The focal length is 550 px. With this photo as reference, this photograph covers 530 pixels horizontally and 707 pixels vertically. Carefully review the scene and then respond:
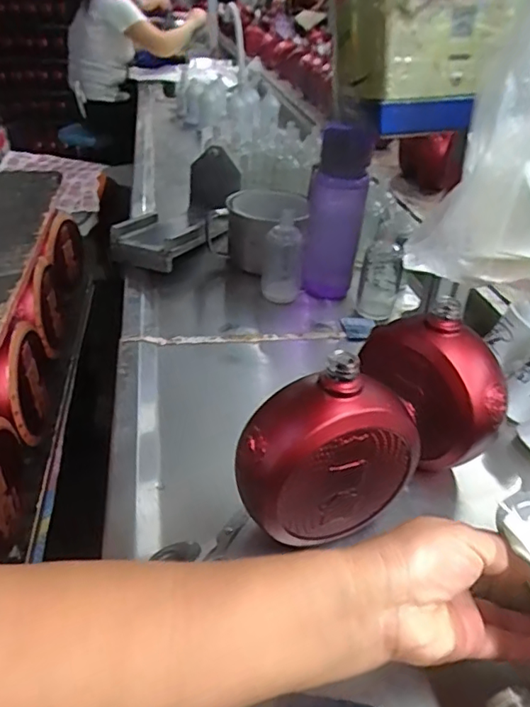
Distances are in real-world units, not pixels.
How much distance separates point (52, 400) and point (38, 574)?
383 mm

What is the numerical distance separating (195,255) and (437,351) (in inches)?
19.72

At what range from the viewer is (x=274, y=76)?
2.326m

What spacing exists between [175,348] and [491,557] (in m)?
0.443

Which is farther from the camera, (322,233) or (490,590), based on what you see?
(322,233)

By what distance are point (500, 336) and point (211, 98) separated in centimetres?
124.4

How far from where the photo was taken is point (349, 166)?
694 millimetres

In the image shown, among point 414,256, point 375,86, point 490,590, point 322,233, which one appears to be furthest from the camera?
point 322,233

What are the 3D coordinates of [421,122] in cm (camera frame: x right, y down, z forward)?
(14.5, -21.5, 51.5)

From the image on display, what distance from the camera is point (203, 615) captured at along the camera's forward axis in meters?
0.256

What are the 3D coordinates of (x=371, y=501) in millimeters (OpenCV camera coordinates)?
(81, 113, 423)

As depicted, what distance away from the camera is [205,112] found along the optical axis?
60.93 inches

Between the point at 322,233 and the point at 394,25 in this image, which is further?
the point at 322,233

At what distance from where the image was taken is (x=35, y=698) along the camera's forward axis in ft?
0.765

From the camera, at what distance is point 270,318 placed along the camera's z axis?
761mm

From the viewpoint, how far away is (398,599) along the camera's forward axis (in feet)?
0.908

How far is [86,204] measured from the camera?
1641 millimetres

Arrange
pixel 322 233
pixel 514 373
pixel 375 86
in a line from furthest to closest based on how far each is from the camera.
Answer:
pixel 322 233
pixel 514 373
pixel 375 86

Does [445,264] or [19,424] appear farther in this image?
[19,424]

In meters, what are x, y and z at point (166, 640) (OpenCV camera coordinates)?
(-0.044, 0.130, 0.251)

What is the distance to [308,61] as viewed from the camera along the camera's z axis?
198.5 cm

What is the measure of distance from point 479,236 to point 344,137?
0.292m

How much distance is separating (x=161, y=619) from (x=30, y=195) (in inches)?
25.92
